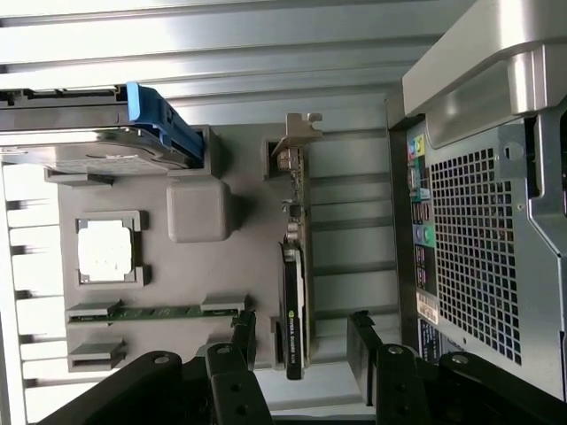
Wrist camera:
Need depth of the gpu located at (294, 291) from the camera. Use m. 0.229 m
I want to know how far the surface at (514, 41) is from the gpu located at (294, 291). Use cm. 17.4 cm
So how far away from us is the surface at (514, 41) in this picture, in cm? 14.6 cm
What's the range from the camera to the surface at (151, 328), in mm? 303 mm
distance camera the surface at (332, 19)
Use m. 0.306 m
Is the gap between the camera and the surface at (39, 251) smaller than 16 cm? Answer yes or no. no
